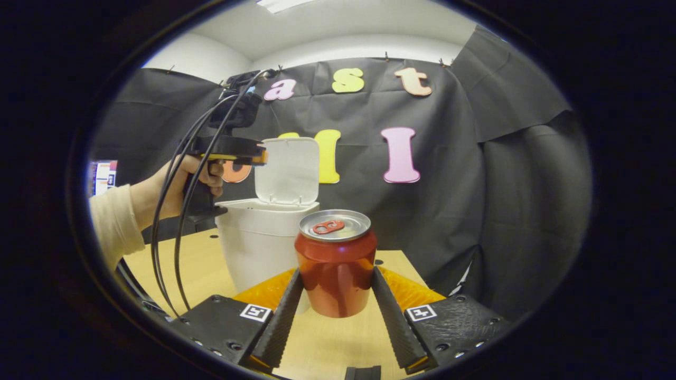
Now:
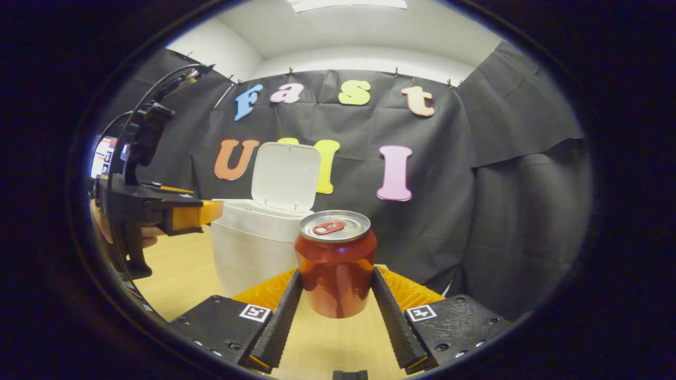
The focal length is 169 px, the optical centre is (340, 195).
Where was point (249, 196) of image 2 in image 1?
[254, 195]
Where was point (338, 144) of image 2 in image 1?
[338, 132]
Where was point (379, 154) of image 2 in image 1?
[381, 137]
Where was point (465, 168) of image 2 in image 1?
[472, 144]
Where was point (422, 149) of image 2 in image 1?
[425, 128]
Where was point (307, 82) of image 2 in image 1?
[298, 76]
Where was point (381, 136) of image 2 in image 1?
[381, 120]
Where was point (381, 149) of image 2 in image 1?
[383, 132]
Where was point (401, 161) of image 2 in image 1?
[404, 142]
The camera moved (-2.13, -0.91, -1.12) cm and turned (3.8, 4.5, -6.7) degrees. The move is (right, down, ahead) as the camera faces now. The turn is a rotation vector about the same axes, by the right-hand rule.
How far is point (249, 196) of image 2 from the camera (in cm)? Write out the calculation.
Match in image 1: (254, 195)
Lens distortion: too large to triangulate
Depth by eye ≈ 83.5 cm
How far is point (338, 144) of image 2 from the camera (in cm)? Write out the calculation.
Match in image 1: (338, 132)
Lens distortion: too large to triangulate
Depth by eye ≈ 82.3 cm
